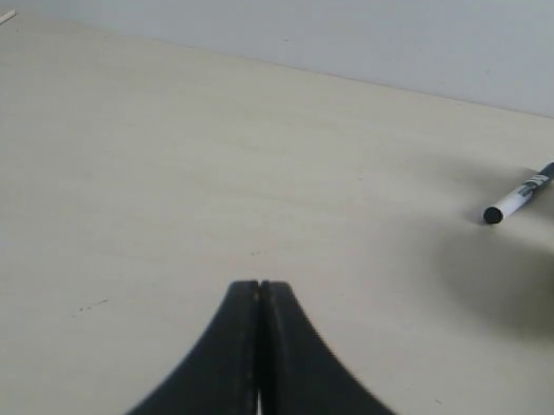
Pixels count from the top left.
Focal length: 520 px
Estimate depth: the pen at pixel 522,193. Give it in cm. 48.0cm
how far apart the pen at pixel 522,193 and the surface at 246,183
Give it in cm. 25.0cm
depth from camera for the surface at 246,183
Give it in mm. 451mm
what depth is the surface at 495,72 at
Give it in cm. 64.4cm
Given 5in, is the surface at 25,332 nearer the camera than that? nope
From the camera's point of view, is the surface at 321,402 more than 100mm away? nope
